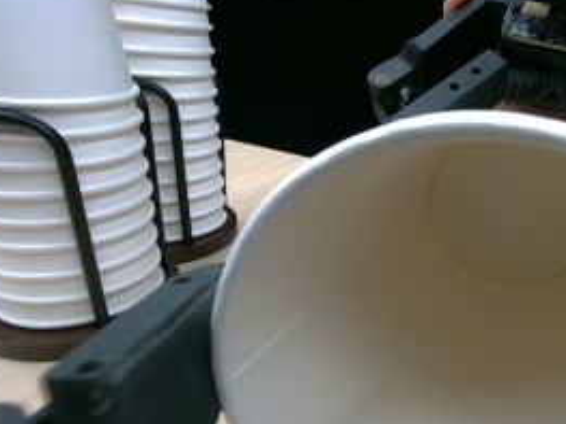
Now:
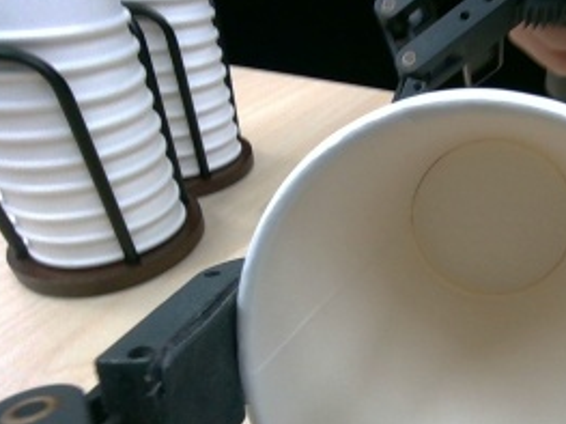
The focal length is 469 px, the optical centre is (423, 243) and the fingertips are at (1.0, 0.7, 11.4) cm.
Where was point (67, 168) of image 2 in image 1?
[52, 228]
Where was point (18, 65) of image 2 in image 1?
[23, 128]
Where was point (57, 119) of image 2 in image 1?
[51, 180]
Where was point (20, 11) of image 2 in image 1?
[36, 81]
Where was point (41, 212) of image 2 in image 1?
[16, 269]
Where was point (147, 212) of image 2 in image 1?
[125, 275]
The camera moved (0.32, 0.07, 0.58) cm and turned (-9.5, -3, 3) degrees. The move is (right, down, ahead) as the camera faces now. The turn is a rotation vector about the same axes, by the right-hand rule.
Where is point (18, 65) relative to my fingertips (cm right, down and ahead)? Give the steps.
Match in image 1: (23, 128)
Lens distortion: small
Corrected for the turn = (23, 128) rotated by (9.5, 3, -3) degrees = (37, 70)
Disparity in x = 37 - 18 = 19 px
Pixels from centre = 37 - 423 = -386 px
Depth = (focal length * move right - pixels from centre * move ahead) / disparity = (469 * 0.32 - (-386) * 0.58) / 19 = (150.08 - (-223.88)) / 19 = 373.96 / 19 = 19.7 cm
Right of the camera ≈ -17.2 cm
Down from the camera ≈ -7.6 cm
Offset = (right, down, depth) - fingertips = (-17.2, -7.6, 19.7) - (1.0, 0.7, 11.4) = (-18.2, -8.3, 8.3) cm
If I closed now, would that point be between the fingertips? no
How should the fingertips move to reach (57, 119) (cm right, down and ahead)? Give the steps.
Match in image 1: (51, 180)
Lens distortion: small
Corrected for the turn = (51, 180) rotated by (9.5, 3, -3) degrees = (74, 122)
Disparity in x = 74 - 57 = 17 px
Pixels from centre = 74 - 423 = -349 px
Depth = (focal length * move right - pixels from centre * move ahead) / disparity = (469 * 0.32 - (-349) * 0.58) / 17 = (150.08 - (-202.42)) / 17 = 352.5 / 17 = 20.7 cm
Right of the camera ≈ -16.4 cm
Down from the camera ≈ -5.6 cm
Offset = (right, down, depth) - fingertips = (-16.4, -5.6, 20.7) - (1.0, 0.7, 11.4) = (-17.4, -6.3, 9.3) cm
If I closed now, would that point be between the fingertips? no
